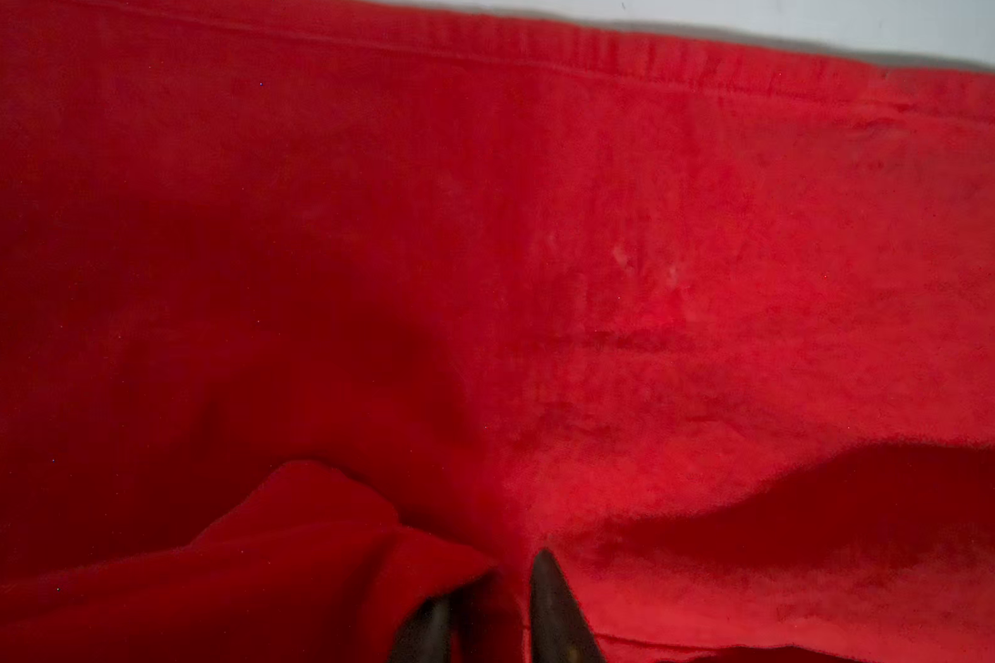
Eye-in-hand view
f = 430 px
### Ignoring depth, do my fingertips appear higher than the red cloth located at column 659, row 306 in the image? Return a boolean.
false

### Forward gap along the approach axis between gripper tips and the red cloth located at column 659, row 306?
approx. 2.8 in

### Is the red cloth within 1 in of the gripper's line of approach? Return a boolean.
false

